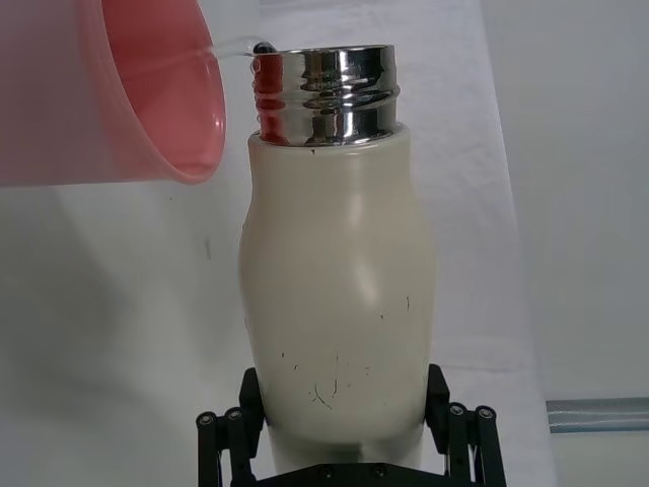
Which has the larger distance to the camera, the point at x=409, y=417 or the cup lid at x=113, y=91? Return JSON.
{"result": "point at x=409, y=417"}
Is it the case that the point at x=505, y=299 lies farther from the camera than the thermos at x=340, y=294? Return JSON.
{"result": true}
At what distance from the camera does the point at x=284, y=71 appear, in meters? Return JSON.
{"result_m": 0.104}
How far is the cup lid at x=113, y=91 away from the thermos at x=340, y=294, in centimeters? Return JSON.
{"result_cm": 7.7}
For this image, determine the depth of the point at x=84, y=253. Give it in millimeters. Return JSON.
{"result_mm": 184}
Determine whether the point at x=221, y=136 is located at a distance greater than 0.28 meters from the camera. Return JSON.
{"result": false}
